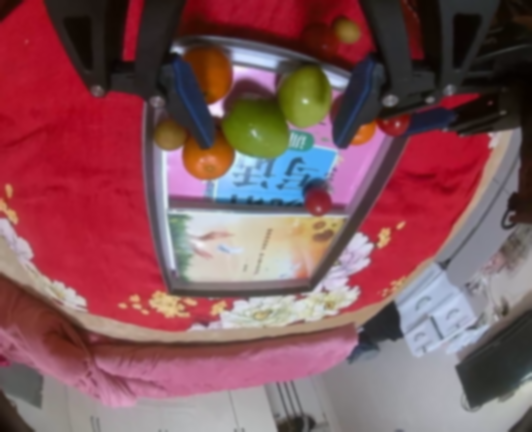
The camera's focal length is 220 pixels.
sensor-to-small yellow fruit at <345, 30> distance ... 11.7 cm
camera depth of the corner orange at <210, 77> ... 10.8 cm
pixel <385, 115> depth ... 13.3 cm
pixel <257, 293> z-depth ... 32.2 cm
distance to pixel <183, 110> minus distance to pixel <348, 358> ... -173.4 cm
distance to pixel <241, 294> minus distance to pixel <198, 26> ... 20.6 cm
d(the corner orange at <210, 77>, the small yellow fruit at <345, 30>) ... 11.4 cm
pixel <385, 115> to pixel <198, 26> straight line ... 15.4 cm
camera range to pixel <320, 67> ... 12.7 cm
